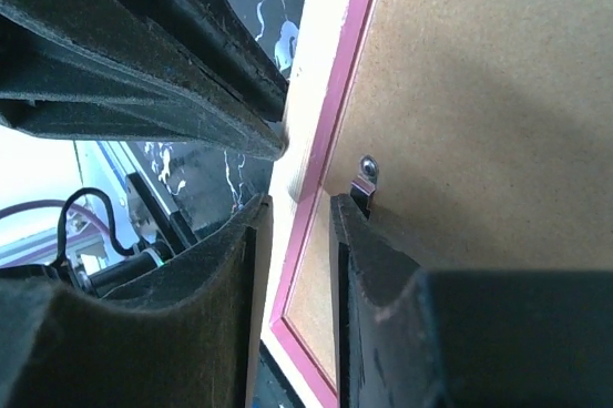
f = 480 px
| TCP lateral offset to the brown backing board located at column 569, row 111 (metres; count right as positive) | +0.05 |
